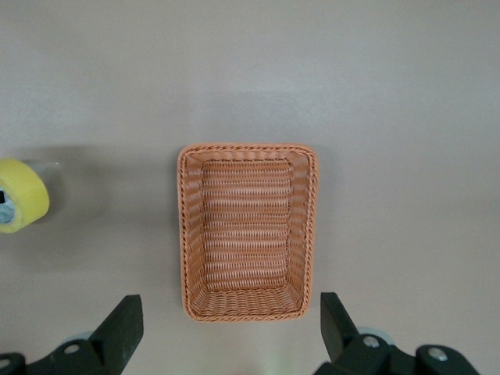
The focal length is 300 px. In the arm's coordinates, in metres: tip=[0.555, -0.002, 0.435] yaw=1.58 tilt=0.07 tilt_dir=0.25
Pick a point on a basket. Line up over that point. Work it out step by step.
Basket: pixel (247, 194)
Where the gripper would land: (240, 179)
Offset right in the picture ≈ 0.014 m
Offset up in the picture ≈ -0.031 m
Picture right, in the arm's axes = (cos(yaw), sin(yaw)) = (cos(1.58), sin(1.58)) = (-0.009, 1.000)
Picture up, in the arm's axes = (-sin(yaw), cos(yaw)) = (-1.000, -0.009)
Move = offset right × picture right + offset up × picture up = 0.014 × (-0.009, 1.000) + (-0.031) × (-1.000, -0.009) = (0.031, 0.014) m
Target = tip + move = (0.555, -0.002) + (0.031, 0.014) = (0.586, 0.012) m
Distance to move = √(0.031² + 0.014²) = 0.034 m
Already lined up (within 0.02 m)? 0.034 ≥ 0.02, so no
